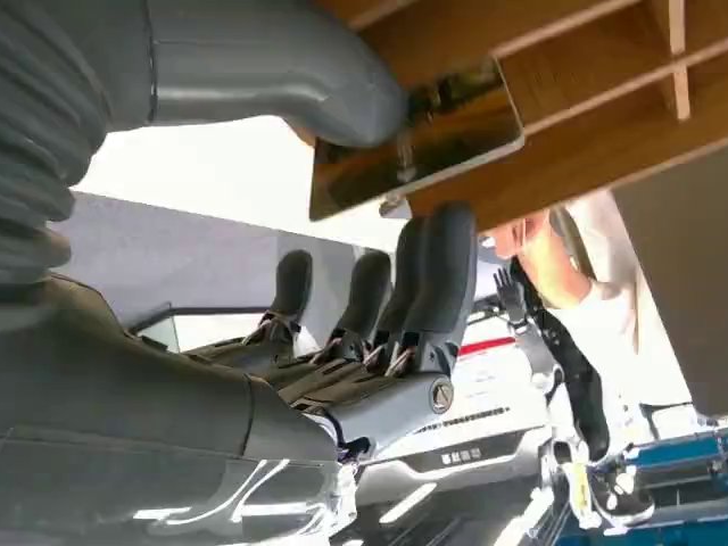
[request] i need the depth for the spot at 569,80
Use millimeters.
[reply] I'd estimate 147 millimeters.
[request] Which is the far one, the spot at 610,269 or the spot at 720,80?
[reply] Farther: the spot at 610,269
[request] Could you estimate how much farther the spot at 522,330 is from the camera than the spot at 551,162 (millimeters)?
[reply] Estimated 1698 millimeters.
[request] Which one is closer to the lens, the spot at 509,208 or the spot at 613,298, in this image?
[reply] The spot at 509,208.
